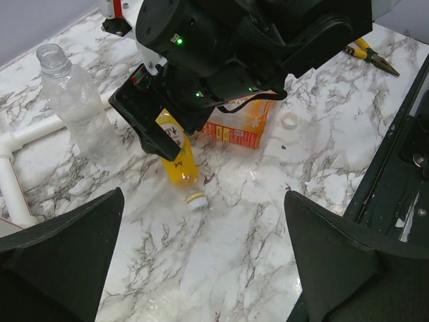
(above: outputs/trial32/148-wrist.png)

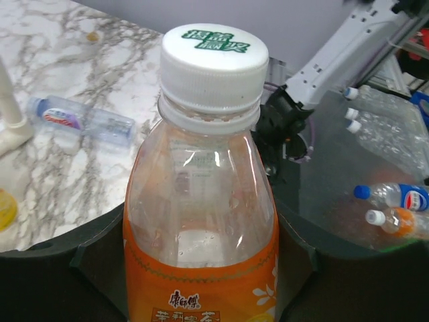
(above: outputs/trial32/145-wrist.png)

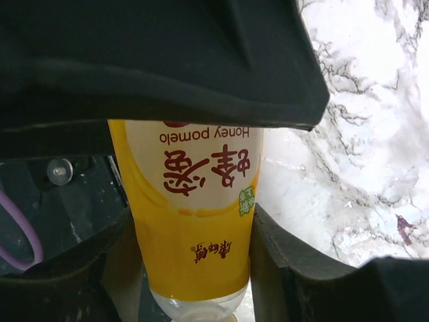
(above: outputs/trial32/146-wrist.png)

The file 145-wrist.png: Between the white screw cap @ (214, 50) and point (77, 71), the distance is 0.612 metres.
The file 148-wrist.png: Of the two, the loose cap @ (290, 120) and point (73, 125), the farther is the loose cap @ (290, 120).
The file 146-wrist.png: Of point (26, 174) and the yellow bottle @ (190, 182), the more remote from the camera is point (26, 174).
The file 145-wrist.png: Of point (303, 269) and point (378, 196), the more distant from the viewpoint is point (378, 196).
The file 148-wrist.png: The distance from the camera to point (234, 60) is 0.219 metres.
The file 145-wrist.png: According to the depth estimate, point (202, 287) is 0.082 metres from the camera.
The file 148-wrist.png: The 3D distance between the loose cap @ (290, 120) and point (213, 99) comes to 0.279 metres.
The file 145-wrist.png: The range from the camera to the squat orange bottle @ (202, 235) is 0.083 metres.
